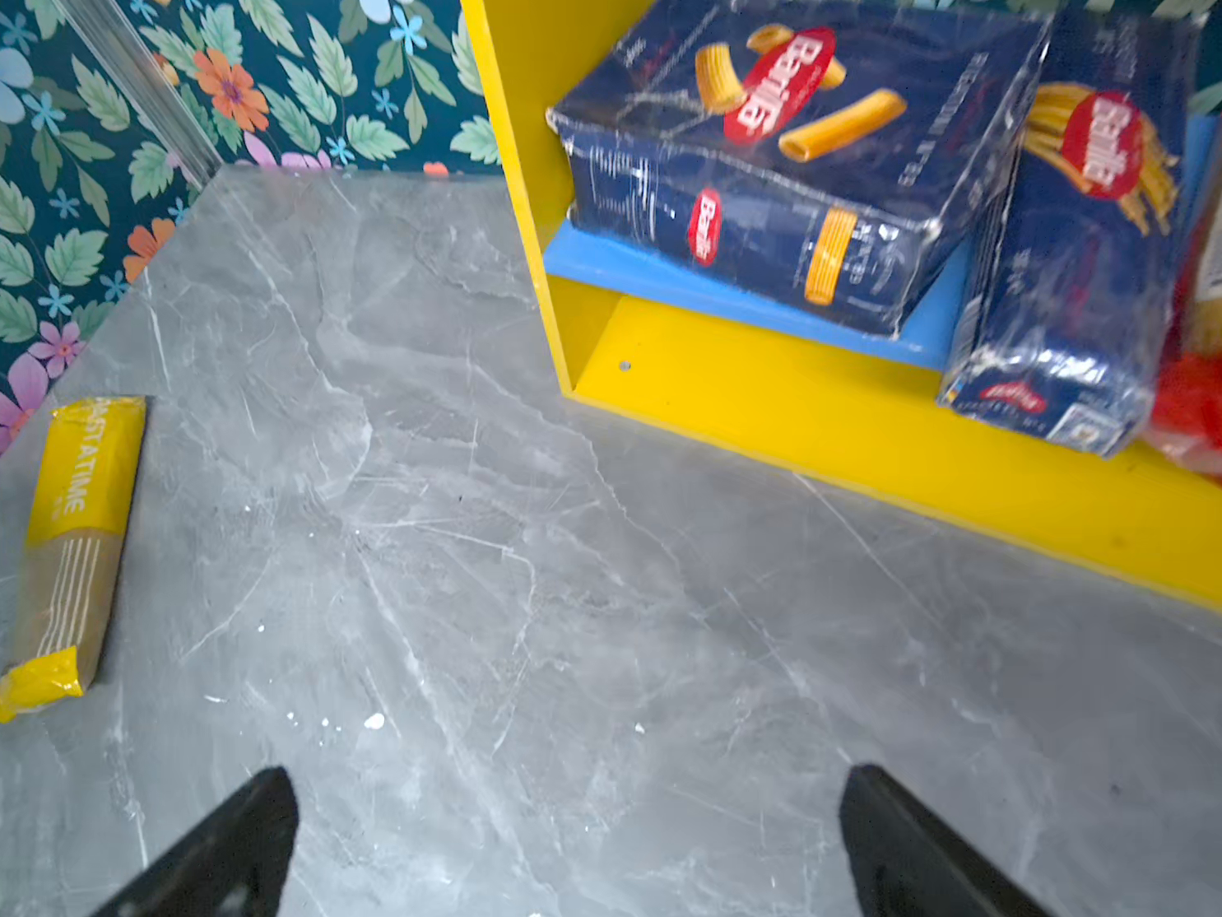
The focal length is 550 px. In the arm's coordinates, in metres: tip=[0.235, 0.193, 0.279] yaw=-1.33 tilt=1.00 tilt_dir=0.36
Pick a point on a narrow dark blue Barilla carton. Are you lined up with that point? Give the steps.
Narrow dark blue Barilla carton: pixel (789, 141)
Where the gripper would land if lowered straight down: (646, 807)
Offset right in the image ~ 0.097 m
Offset up in the image ~ 0.249 m
Image right, in the arm's axes = (cos(yaw), sin(yaw)) = (cos(-1.33), sin(-1.33)) = (0.238, -0.971)
Image up, in the arm's axes = (-sin(yaw), cos(yaw)) = (0.971, 0.238)
Move = offset right * image right + offset up * image up = 0.097 * (0.238, -0.971) + 0.249 * (0.971, 0.238) = (0.265, -0.035) m
Goal = tip + move = (0.235, 0.193) + (0.265, -0.035) = (0.500, 0.158) m
Distance to move = sqrt(0.265**2 + (-0.035)**2) = 0.267 m
Lined up (within 0.02 m)? 0.267 >= 0.02, so no
